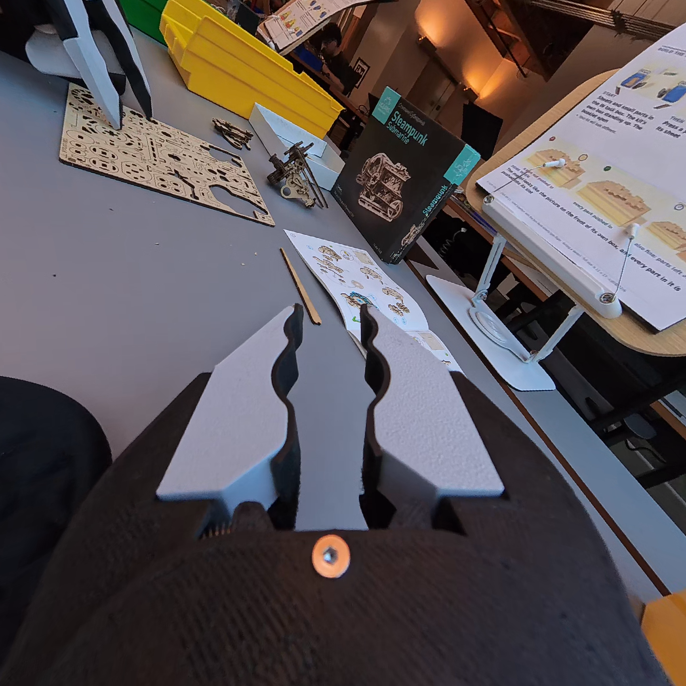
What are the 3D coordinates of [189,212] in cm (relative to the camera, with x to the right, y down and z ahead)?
(-13.6, -11.6, 27.6)

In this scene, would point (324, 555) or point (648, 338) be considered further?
point (648, 338)

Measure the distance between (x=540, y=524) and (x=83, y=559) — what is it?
0.080 meters

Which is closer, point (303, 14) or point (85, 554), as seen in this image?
point (85, 554)

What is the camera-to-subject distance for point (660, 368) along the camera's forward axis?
98.9 cm

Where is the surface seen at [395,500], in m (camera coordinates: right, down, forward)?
(0.013, 0.037, 0.077)

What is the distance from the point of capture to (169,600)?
4.6cm

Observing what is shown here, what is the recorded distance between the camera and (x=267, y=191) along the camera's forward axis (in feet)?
1.322

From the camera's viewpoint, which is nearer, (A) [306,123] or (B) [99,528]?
(B) [99,528]

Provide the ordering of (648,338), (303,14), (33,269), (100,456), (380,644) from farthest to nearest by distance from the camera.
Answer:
(303,14)
(648,338)
(33,269)
(100,456)
(380,644)

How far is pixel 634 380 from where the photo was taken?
3.418 feet

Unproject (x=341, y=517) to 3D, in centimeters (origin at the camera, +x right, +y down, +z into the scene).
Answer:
(-0.1, 9.0, 16.9)

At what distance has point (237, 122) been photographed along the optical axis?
21.15 inches

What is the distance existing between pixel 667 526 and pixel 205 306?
550mm

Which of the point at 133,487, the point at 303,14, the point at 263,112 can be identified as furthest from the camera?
the point at 303,14

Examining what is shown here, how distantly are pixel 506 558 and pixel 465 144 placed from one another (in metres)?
0.422

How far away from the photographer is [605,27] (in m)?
3.712

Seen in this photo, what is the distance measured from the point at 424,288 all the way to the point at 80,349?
0.422 m

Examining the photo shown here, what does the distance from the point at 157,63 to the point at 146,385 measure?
646 mm

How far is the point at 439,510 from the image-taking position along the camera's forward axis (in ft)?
0.214

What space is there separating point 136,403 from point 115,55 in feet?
1.233

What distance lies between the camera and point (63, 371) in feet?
0.462

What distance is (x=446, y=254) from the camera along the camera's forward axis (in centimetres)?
194.4
